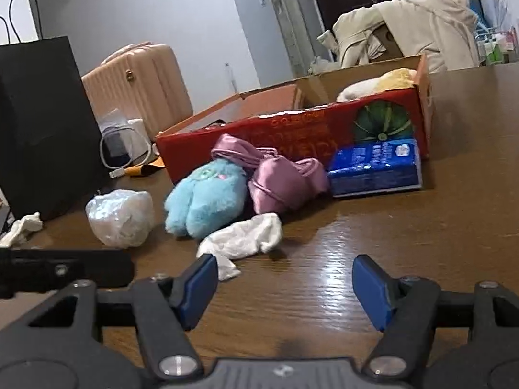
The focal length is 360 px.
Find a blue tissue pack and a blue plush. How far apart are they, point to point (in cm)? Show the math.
Blue tissue pack: pixel (383, 165), depth: about 26.7 cm
Blue plush: pixel (205, 200), depth: about 29.7 cm
Difference across the image: about 14.6 cm
Depth difference = 29.7 - 26.7 = 3.0 cm
Straight-line distance = sqrt(difference across the image^2 + depth difference^2) = sqrt(14.6^2 + 3.0^2) = 14.9 cm
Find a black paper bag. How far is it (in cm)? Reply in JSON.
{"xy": [29, 105], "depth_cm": 49.0}
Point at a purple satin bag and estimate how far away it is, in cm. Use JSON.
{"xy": [282, 185], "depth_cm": 28.3}
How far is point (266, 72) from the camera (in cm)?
308.8
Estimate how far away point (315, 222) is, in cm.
27.0
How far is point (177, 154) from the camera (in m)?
0.427
